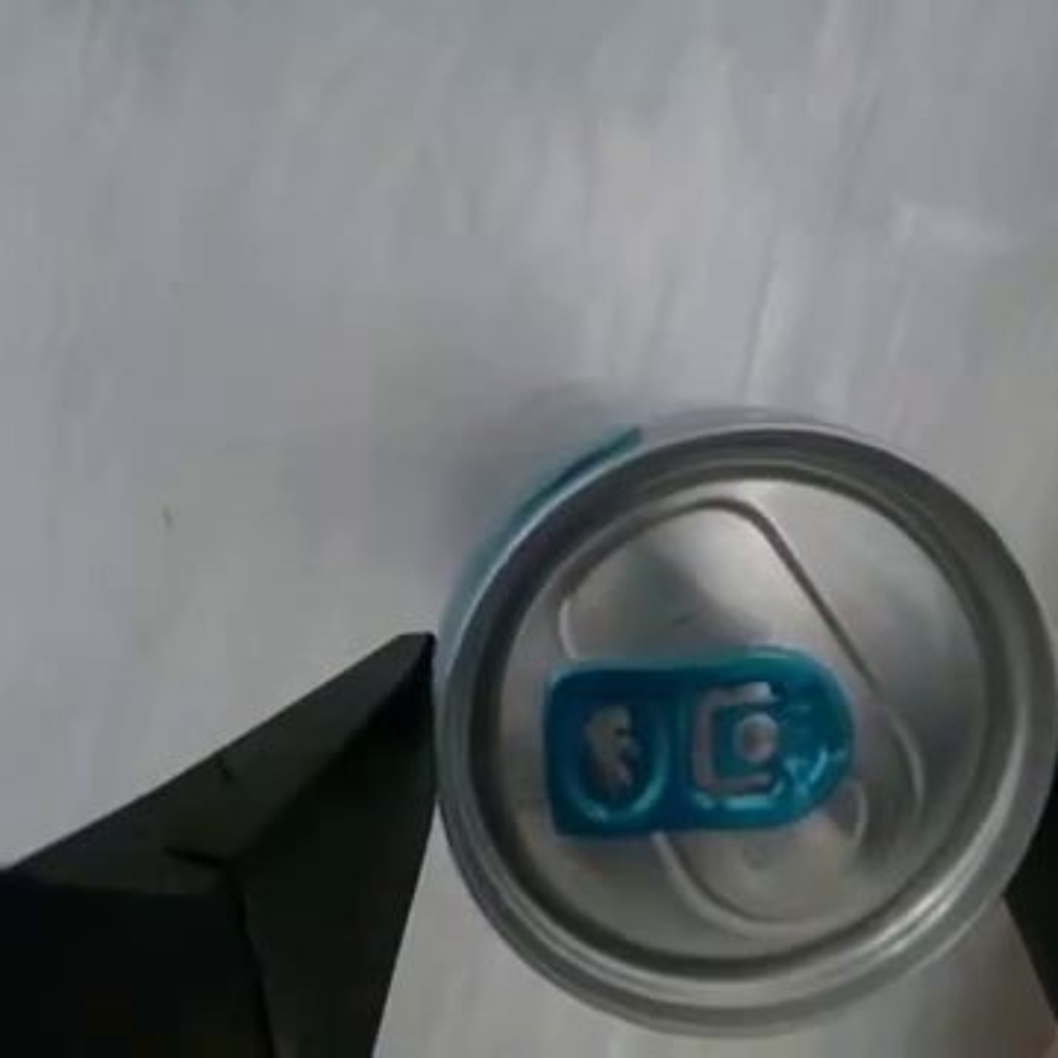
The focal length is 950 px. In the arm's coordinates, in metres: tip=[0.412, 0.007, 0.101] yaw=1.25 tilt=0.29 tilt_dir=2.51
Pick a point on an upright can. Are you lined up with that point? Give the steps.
Upright can: pixel (742, 730)
Spot straight below the gripper: (692, 688)
Error right in the picture ≈ 0.000 m
Error up in the picture ≈ 0.003 m
Picture right, in the arm's axes = (cos(yaw), sin(yaw)) = (cos(1.25), sin(1.25)) = (0.315, 0.949)
Picture up, in the arm's axes = (-sin(yaw), cos(yaw)) = (-0.949, 0.315)
Move = error right × picture right + error up × picture up = 0.000 × (0.315, 0.949) + 0.003 × (-0.949, 0.315) = (-0.003, 0.001) m
Target = tip + move = (0.412, 0.007) + (-0.003, 0.001) = (0.409, 0.008) m
Length of the move = √((-0.003)² + 0.001²) = 0.003 m
Lined up (within 0.02 m)? 0.003 < 0.02, so yes
